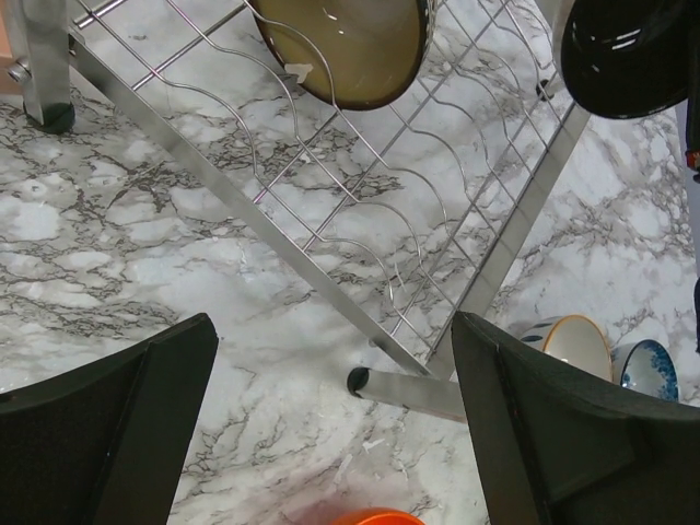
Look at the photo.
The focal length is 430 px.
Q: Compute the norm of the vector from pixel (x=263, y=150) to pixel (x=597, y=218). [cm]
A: 42.0 centimeters
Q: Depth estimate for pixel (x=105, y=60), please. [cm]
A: 25.5 centimeters
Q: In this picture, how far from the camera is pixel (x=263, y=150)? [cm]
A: 30.1 centimeters
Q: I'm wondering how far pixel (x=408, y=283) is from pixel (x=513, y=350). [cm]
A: 25.6 centimeters
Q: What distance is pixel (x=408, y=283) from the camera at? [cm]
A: 35.9 centimeters
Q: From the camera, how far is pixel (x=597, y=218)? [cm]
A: 51.6 centimeters
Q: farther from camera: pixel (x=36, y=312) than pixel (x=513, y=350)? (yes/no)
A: yes
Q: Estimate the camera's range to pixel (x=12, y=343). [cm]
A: 22.1 centimeters
